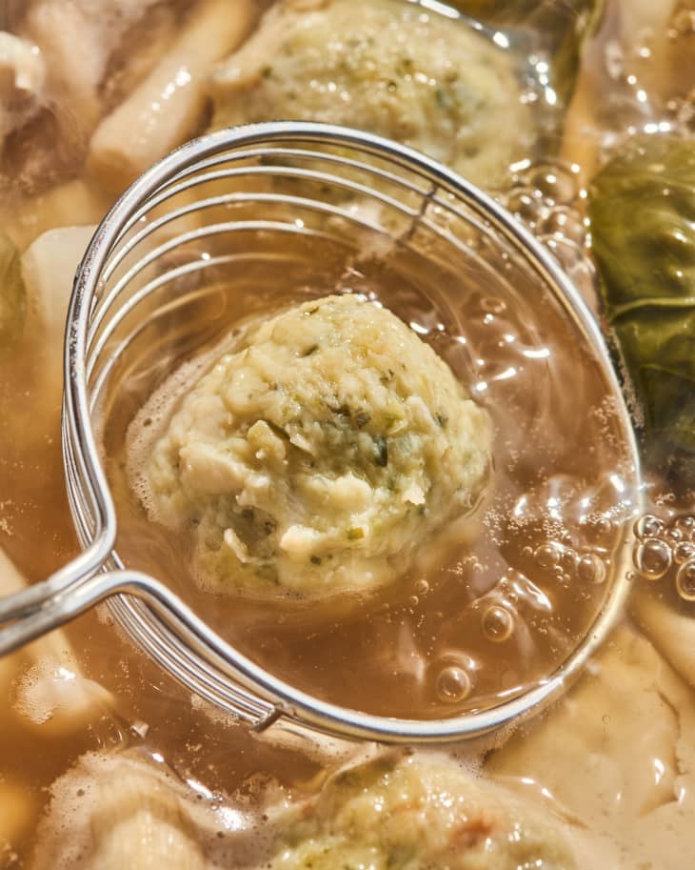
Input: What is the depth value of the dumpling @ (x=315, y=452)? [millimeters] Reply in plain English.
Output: Relative to the camera, the dumpling @ (x=315, y=452) sits at a depth of 169mm.
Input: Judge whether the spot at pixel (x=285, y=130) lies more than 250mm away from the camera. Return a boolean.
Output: False
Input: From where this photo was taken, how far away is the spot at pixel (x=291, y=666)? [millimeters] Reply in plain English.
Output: The range from the camera to the spot at pixel (x=291, y=666) is 182mm.
